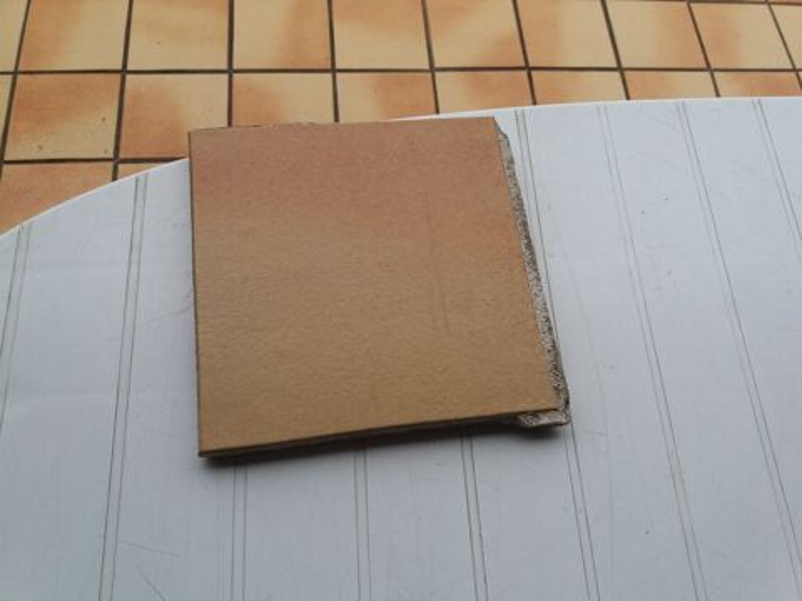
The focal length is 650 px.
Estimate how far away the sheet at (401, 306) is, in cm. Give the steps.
Endpoints: (192, 285), (541, 285)
Real size ≈ 21.5 cm
Apparent size = 541 - 192 = 349 px
Depth = focal length × real size / apparent size = 650 × 21.5 / 349 = 40.0 cm
